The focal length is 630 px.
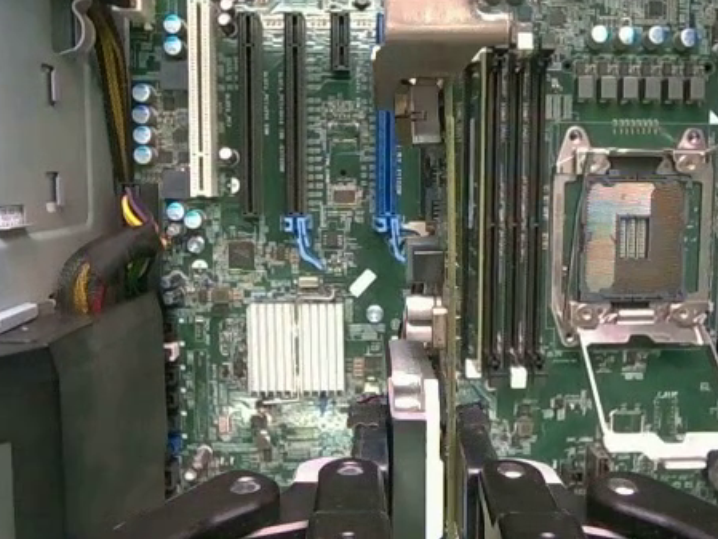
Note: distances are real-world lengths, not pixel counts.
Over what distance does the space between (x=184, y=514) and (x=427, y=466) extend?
55 mm

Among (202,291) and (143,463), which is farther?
(202,291)

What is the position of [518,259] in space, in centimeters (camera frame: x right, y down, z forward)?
(7.4, -0.5, 28.9)

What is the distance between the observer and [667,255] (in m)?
0.290

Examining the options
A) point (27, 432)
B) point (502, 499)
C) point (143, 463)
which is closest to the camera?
point (502, 499)

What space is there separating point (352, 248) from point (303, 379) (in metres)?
0.065

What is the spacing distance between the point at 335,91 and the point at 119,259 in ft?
0.394

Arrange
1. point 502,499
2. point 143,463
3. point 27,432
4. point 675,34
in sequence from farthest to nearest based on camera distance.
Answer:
point 675,34
point 143,463
point 27,432
point 502,499

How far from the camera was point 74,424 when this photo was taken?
0.632 ft

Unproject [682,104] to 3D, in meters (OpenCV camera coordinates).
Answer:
(0.150, -0.076, 0.282)

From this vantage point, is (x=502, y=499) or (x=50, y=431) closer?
(x=502, y=499)

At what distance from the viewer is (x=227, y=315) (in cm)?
29.5

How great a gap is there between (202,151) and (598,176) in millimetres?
179

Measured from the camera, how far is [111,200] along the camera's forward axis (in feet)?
0.922

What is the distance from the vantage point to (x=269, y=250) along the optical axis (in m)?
0.291

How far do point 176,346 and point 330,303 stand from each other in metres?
0.073

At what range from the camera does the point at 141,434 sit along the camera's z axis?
0.251 meters

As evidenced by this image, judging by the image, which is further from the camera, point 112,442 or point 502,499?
point 112,442

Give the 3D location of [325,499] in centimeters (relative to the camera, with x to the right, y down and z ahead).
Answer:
(-0.5, 3.6, 10.0)

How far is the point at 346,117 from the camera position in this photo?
11.15 inches

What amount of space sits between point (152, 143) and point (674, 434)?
282 millimetres

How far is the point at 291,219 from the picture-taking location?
280 mm

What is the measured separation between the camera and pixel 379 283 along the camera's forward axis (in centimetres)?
29.3
